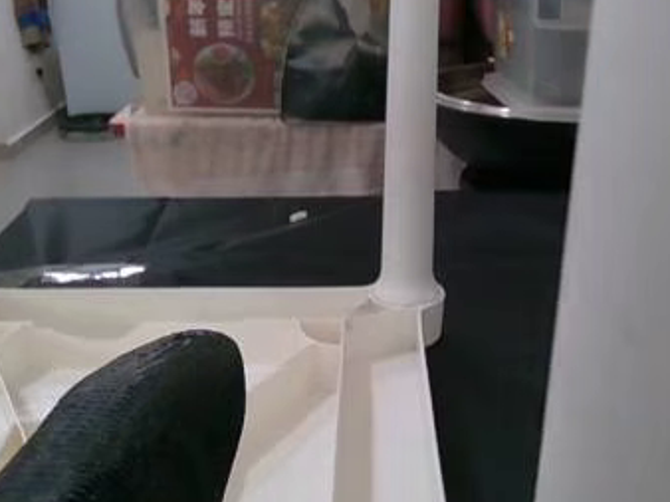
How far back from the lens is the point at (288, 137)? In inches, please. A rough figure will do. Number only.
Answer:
46
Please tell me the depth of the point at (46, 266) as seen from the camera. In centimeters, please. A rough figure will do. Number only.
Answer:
70
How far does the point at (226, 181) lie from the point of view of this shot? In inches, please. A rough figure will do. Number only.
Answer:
47
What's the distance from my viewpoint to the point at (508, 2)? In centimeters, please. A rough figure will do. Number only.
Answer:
90
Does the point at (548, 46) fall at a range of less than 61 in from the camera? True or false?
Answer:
True
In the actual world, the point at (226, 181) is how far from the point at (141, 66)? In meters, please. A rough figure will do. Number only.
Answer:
0.20
